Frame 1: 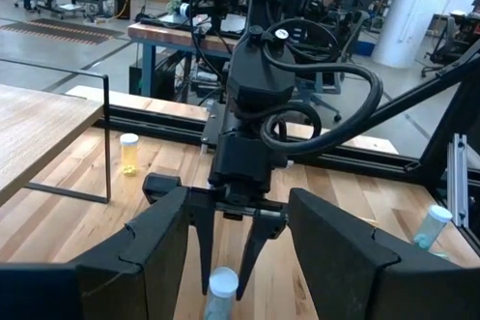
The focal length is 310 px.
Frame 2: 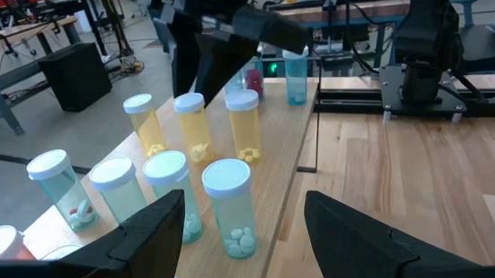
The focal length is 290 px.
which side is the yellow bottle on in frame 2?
Left
